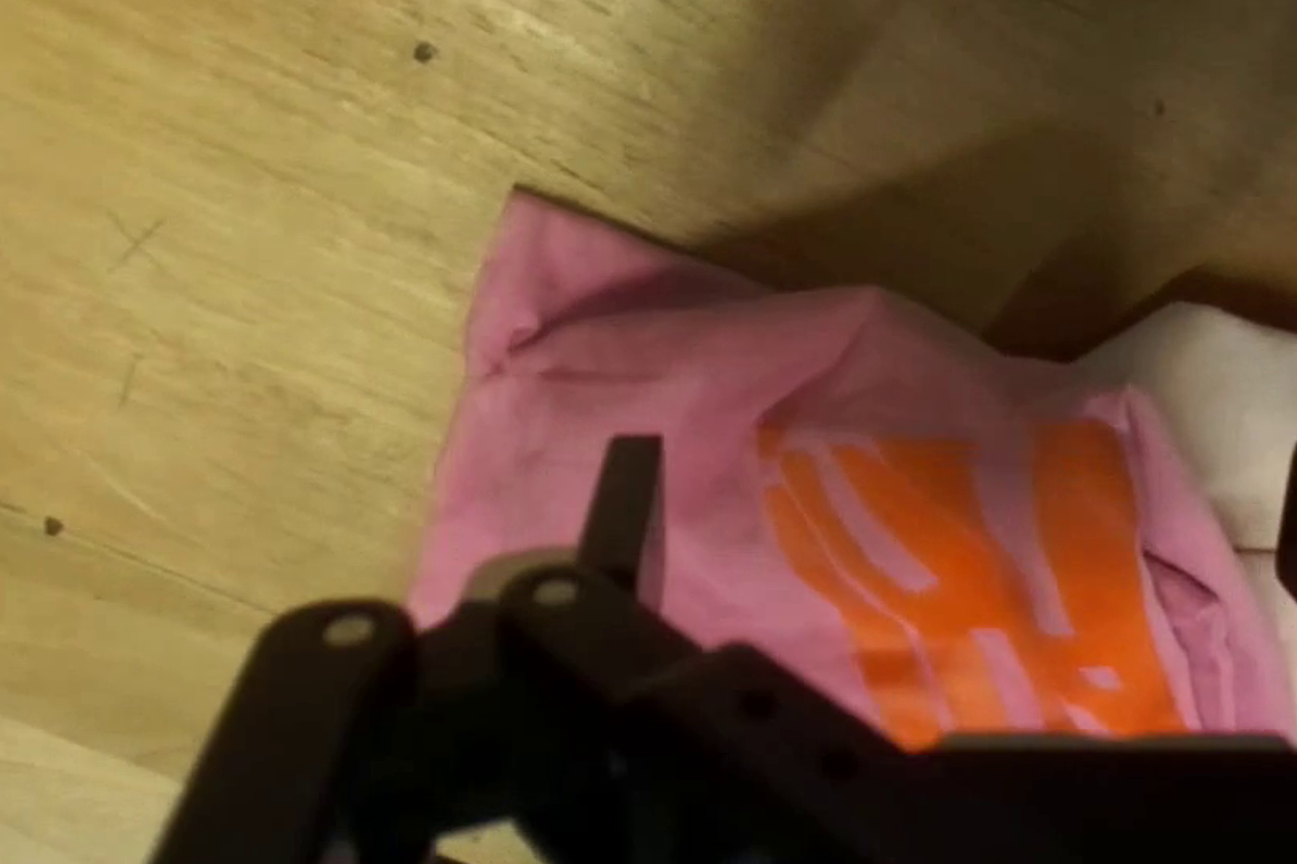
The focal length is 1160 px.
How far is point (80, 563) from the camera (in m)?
0.309
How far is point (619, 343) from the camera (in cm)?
23.7
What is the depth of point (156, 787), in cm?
34.9
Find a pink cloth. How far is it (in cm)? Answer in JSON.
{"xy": [947, 538], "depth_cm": 20.2}
